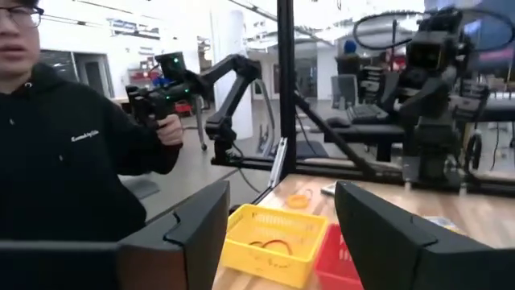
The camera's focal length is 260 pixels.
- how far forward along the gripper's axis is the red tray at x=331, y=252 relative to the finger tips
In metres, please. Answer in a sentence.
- Along the gripper's pointing direction, the red tray at x=331, y=252 lies ahead of the fingertips by 0.201 m.
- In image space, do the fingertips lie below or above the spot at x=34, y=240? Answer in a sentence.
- In the photo, the fingertips are above the spot at x=34, y=240.
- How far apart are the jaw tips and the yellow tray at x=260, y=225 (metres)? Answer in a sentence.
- Right now, the yellow tray at x=260, y=225 is 0.370 m from the gripper tips.
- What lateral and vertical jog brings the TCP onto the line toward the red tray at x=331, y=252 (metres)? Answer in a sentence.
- To line the gripper up with the red tray at x=331, y=252, it should move 0.096 m right and 0.220 m down.
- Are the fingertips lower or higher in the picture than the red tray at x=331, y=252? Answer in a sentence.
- The fingertips are higher in the picture.
